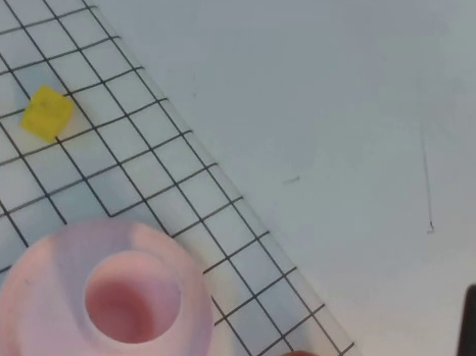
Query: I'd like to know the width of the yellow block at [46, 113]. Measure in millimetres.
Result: 42 millimetres
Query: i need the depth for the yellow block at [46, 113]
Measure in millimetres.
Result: 621 millimetres
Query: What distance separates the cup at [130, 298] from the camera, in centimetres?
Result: 54.5 centimetres
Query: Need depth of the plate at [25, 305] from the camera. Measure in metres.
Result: 0.538 metres
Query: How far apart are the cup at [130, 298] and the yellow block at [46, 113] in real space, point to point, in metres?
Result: 0.210 metres
